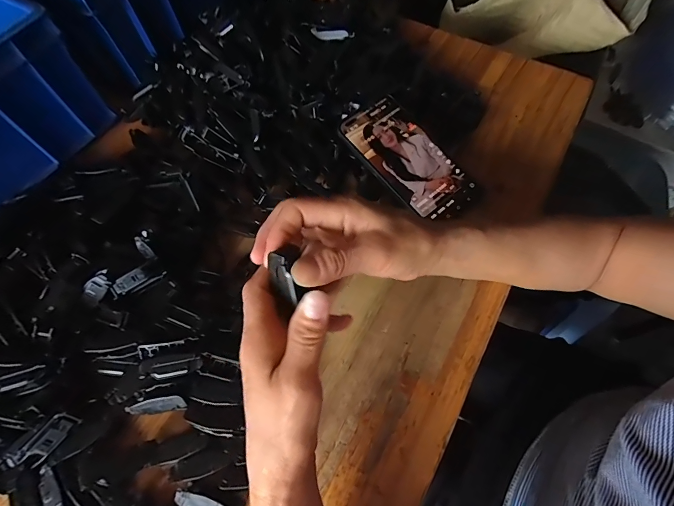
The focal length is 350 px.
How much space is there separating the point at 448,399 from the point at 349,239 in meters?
0.17

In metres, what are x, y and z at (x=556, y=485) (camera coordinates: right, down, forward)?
(0.201, 0.212, 0.299)

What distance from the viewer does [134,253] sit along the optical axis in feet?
1.11

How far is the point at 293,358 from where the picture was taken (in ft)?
0.64

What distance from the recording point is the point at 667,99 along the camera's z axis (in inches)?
26.90

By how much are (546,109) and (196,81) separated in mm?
419

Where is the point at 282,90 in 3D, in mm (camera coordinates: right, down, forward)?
(-60, -187, 424)

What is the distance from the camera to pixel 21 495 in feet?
0.90

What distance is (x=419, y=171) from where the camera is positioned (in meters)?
0.37

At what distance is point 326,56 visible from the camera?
419mm

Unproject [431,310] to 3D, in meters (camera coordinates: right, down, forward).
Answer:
(0.091, 0.055, 0.328)

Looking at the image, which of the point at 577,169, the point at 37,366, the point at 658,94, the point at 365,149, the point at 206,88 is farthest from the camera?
the point at 658,94

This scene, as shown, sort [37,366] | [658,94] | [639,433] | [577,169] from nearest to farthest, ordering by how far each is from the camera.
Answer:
[639,433], [37,366], [577,169], [658,94]

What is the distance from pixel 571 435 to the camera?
0.33m

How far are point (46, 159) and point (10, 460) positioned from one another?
0.30 metres

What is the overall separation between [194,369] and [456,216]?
11.02 inches

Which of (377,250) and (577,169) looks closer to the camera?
(377,250)

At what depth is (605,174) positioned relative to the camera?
0.56 meters

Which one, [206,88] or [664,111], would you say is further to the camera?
[664,111]

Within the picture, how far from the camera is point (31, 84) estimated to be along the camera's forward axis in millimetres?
379

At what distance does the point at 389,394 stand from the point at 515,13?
2.362 ft

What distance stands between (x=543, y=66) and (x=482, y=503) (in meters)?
0.53

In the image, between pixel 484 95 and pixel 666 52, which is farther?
pixel 666 52
